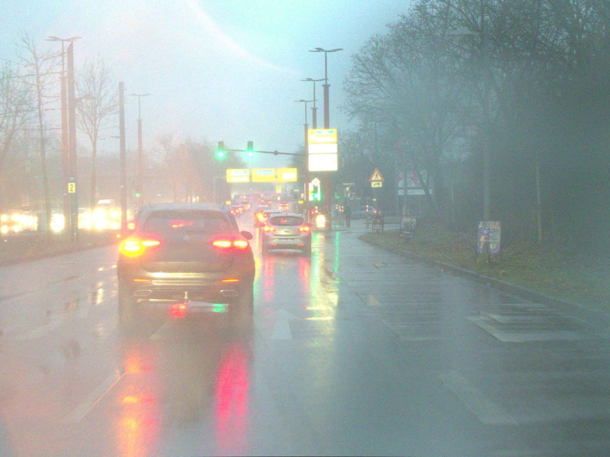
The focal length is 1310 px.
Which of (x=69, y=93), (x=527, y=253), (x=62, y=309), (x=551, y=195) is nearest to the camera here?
(x=62, y=309)

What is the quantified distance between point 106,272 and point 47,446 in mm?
8679

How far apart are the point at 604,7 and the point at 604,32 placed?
2.60 m

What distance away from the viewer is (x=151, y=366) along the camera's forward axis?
16.9 m

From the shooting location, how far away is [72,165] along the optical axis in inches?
2155

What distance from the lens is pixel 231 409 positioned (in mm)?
16898

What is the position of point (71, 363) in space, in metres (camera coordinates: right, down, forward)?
(-2.98, 1.71, 16.61)

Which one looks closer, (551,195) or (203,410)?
(203,410)

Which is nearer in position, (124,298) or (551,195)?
(124,298)

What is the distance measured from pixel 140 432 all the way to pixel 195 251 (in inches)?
95.1

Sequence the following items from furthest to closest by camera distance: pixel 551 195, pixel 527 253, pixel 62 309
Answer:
pixel 551 195
pixel 527 253
pixel 62 309

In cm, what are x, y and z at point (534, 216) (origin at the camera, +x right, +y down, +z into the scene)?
(780, -40, 4452)

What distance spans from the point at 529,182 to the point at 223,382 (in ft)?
115

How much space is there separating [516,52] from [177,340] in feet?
107

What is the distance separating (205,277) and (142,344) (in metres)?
1.18

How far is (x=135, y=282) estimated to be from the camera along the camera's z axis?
16.9 m

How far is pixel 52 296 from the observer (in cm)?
1665

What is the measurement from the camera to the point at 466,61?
47.0m

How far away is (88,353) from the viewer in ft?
54.2

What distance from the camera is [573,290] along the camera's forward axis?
76.9 ft

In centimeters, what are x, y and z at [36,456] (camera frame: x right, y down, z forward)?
(-162, 137, 790)

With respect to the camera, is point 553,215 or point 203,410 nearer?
point 203,410

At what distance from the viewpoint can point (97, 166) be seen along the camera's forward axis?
54.8 meters
